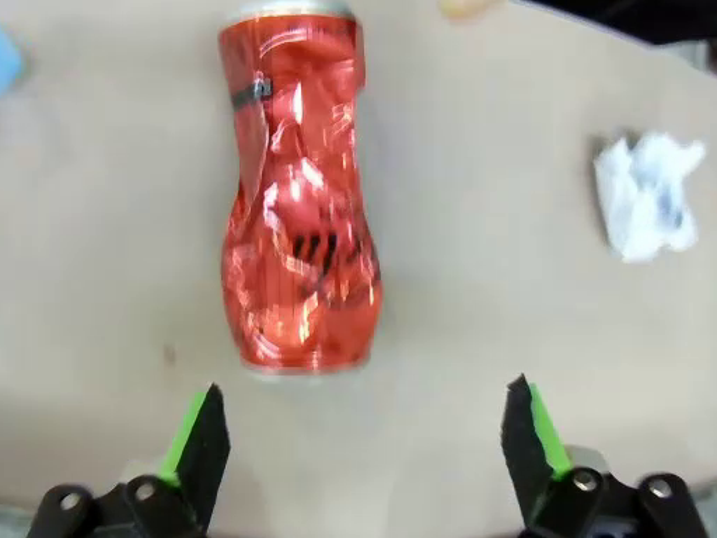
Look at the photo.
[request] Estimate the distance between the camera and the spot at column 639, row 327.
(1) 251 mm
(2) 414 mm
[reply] 1
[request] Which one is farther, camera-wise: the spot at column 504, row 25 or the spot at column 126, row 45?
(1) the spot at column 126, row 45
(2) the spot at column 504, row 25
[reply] 2
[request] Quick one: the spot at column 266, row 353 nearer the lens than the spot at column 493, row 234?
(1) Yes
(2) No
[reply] 1
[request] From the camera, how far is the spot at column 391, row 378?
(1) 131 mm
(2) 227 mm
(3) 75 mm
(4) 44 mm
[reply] 2
